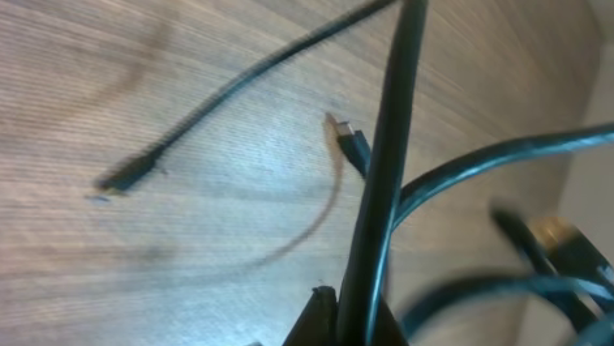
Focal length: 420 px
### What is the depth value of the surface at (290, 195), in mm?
Estimated at 296mm.

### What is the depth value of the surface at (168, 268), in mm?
Estimated at 250mm.

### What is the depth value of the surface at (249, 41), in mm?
Estimated at 245mm.

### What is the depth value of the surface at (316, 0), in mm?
Estimated at 267mm.

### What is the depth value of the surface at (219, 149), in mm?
Estimated at 251mm.

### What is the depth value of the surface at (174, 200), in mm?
Estimated at 240mm.

